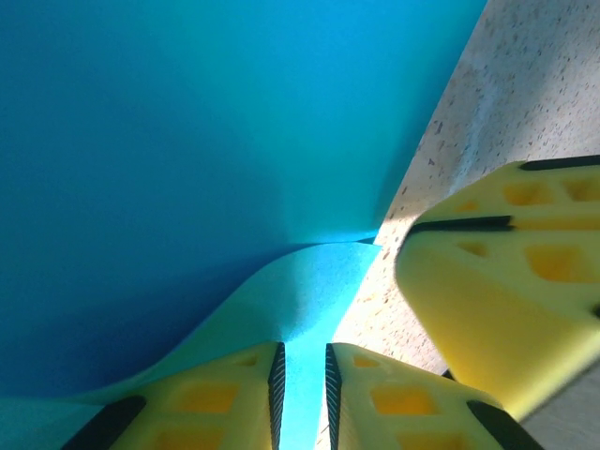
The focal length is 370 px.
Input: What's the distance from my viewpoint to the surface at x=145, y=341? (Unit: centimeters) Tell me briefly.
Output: The surface at x=145, y=341 is at a depth of 6.2 cm.
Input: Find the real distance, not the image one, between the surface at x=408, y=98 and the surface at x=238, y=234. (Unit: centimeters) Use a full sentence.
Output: Between the surface at x=408, y=98 and the surface at x=238, y=234, the distance is 4.7 cm.
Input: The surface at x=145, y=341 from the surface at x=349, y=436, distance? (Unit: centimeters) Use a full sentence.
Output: In the real scene, the surface at x=145, y=341 and the surface at x=349, y=436 are separated by 3.9 cm, point to point.
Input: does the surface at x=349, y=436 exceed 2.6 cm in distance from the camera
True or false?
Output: true
